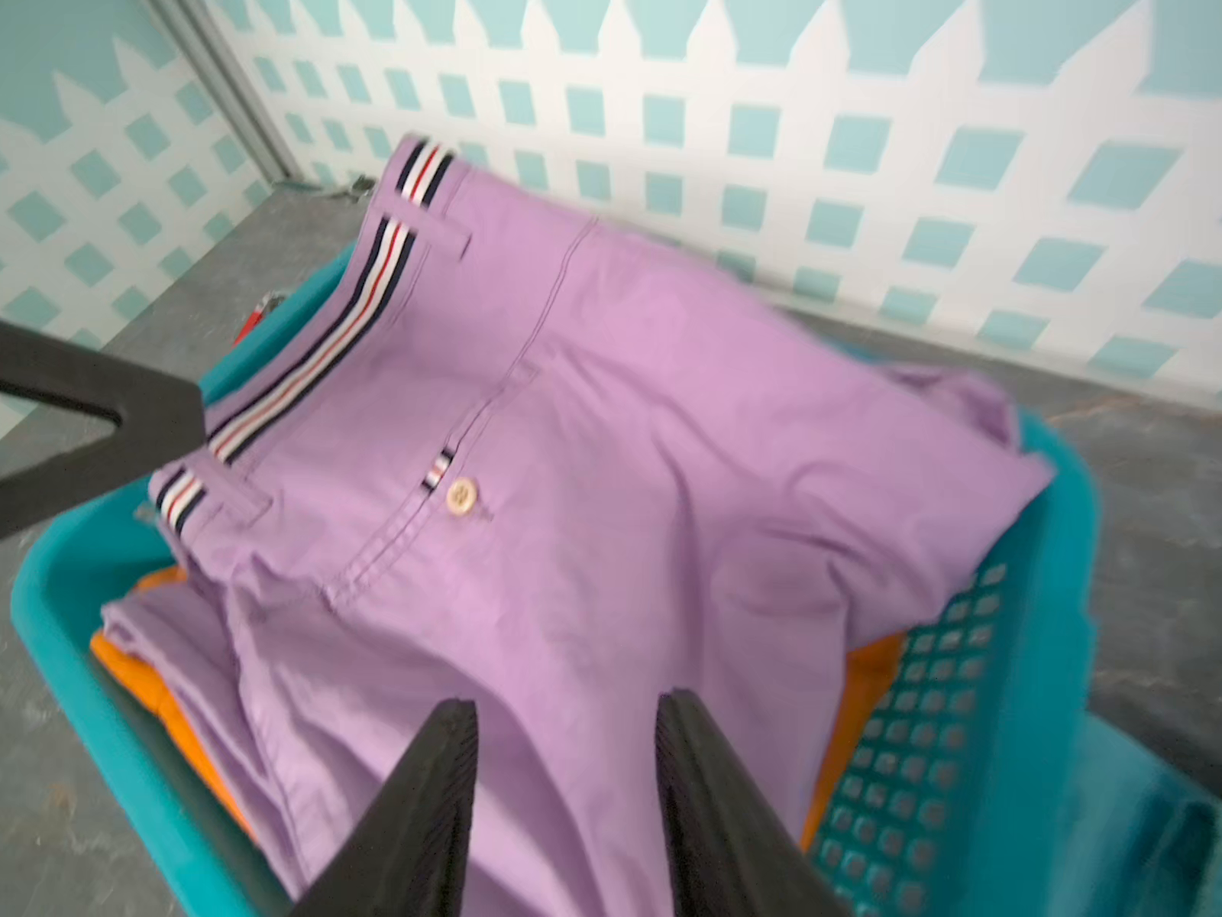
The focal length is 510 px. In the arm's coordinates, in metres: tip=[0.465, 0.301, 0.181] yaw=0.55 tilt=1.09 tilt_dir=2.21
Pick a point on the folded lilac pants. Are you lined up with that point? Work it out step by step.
Folded lilac pants: pixel (599, 476)
Spot straight below the gripper: (608, 779)
Error right in the image ≈ -0.001 m
Error up in the image ≈ 0.100 m
Image right, in the arm's axes = (cos(yaw), sin(yaw)) = (cos(0.55), sin(0.55)) = (0.853, 0.523)
Image up, in the arm's axes = (-sin(yaw), cos(yaw)) = (-0.523, 0.853)
Move = error right × image right + error up × image up = -0.001 × (0.853, 0.523) + 0.100 × (-0.523, 0.853) = (-0.053, 0.085) m
Goal = tip + move = (0.465, 0.301) + (-0.053, 0.085) = (0.412, 0.386) m
Length of the move = √((-0.053)² + 0.085²) = 0.100 m
Lined up (within 0.02 m)? 0.100 ≥ 0.02, so no
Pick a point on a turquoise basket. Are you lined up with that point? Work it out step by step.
Turquoise basket: pixel (994, 675)
Spot straight below the gripper: (608, 779)
Error right in the image ≈ 0.115 m
Error up in the image ≈ 0.025 m
Image right, in the arm's axes = (cos(yaw), sin(yaw)) = (cos(0.55), sin(0.55)) = (0.853, 0.523)
Image up, in the arm's axes = (-sin(yaw), cos(yaw)) = (-0.523, 0.853)
Move = error right × image right + error up × image up = 0.115 × (0.853, 0.523) + 0.025 × (-0.523, 0.853) = (0.085, 0.081) m
Goal = tip + move = (0.465, 0.301) + (0.085, 0.081) = (0.550, 0.382) m
Length of the move = √(0.085² + 0.081²) = 0.117 m
Lined up (within 0.02 m)? 0.117 ≥ 0.02, so no
